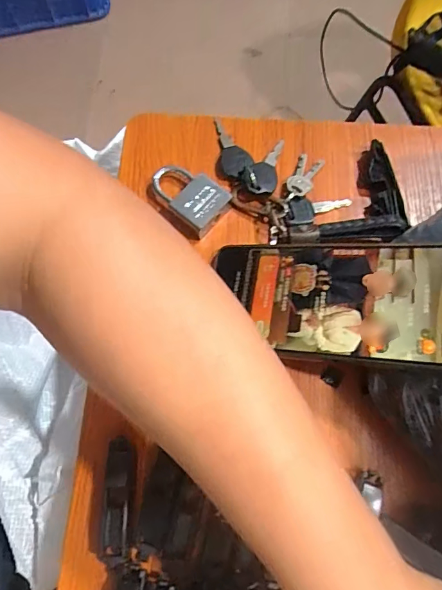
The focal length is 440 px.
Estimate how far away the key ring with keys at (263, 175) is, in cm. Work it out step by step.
Opposite edges: (215, 120), (297, 234)
Physical size: about 11.2 cm
Size in the image = sqrt((297 - 215)^2 + (234 - 120)^2) = 140 px
Distance from the camera = focal length * physical size / size in the image = 440 * 11.2 / 140 = 35.2 cm
